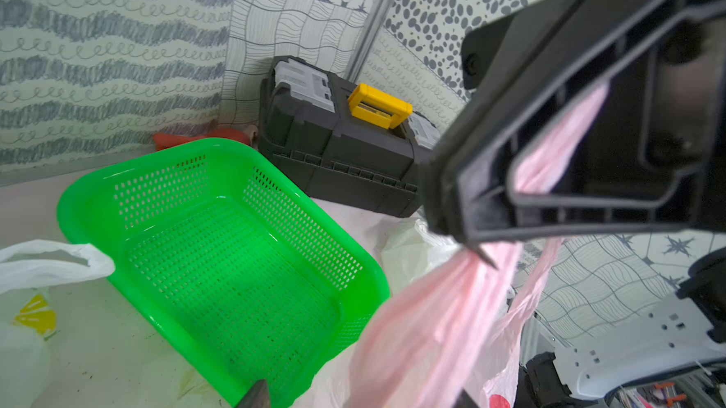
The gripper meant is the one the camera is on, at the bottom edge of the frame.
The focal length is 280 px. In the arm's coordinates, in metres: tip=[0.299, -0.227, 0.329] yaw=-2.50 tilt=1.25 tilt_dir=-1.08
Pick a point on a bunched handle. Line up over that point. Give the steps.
Bunched handle: at (448, 306)
Where the gripper would land: (355, 393)
Offset right in the image ≈ 0.003 m
Offset up in the image ≈ 0.007 m
Image right, in the arm's axes = (cos(yaw), sin(yaw)) = (cos(-2.50), sin(-2.50)) = (-0.801, -0.598)
Image up, in the arm's axes = (-sin(yaw), cos(yaw)) = (0.598, -0.801)
Move = offset right × image right + offset up × image up = 0.003 × (-0.801, -0.598) + 0.007 × (0.598, -0.801) = (0.002, -0.007) m
Target = tip + move = (0.299, -0.227) + (0.002, -0.007) = (0.301, -0.234) m
Length of the move = √(0.002² + (-0.007)²) = 0.007 m
Lined up before moving (within 0.02 m)? 0.007 < 0.02, so yes
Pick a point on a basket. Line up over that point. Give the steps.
Basket: at (150, 160)
Where the gripper would land: (355, 393)
Offset right in the image ≈ -0.203 m
Offset up in the image ≈ 0.289 m
Image right, in the arm's axes = (cos(yaw), sin(yaw)) = (cos(-2.50), sin(-2.50)) = (-0.801, -0.598)
Image up, in the arm's axes = (-sin(yaw), cos(yaw)) = (0.598, -0.801)
Move = offset right × image right + offset up × image up = -0.203 × (-0.801, -0.598) + 0.289 × (0.598, -0.801) = (0.335, -0.110) m
Target = tip + move = (0.299, -0.227) + (0.335, -0.110) = (0.634, -0.337) m
Length of the move = √(0.335² + (-0.110)²) = 0.353 m
Lined up before moving (within 0.02 m)? 0.353 ≥ 0.02, so no
